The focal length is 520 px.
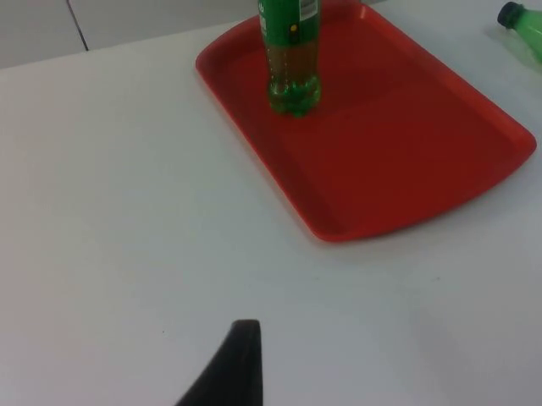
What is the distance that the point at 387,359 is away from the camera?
0.408 meters

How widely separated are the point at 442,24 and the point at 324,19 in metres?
0.157

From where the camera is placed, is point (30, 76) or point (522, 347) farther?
point (30, 76)

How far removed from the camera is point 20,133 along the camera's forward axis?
1.985 ft

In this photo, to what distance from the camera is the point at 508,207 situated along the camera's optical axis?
1.630 ft

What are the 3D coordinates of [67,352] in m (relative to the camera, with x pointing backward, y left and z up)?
(-0.429, 0.169, -0.114)

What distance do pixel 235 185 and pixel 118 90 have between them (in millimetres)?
226

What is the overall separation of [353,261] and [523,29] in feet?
1.251

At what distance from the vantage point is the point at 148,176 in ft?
1.802

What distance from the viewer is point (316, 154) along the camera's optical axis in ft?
1.811

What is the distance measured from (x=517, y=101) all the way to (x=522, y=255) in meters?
0.215

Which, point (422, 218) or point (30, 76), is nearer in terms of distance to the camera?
point (422, 218)

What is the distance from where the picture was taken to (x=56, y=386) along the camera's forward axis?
41.1cm

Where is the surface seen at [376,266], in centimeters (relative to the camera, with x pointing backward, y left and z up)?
(-46.2, -9.0, -4.8)

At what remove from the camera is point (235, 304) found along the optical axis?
1.464 feet

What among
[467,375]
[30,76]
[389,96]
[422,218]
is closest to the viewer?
[467,375]

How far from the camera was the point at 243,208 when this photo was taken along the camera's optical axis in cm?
51.4

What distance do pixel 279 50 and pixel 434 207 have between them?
0.713ft

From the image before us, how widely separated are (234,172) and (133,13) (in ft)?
0.943

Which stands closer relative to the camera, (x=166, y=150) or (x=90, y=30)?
(x=166, y=150)

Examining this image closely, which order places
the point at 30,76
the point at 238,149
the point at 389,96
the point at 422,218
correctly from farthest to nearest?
the point at 30,76 > the point at 389,96 > the point at 238,149 > the point at 422,218

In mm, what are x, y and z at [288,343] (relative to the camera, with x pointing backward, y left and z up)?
(-421, -11, -106)

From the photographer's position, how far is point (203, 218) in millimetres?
508
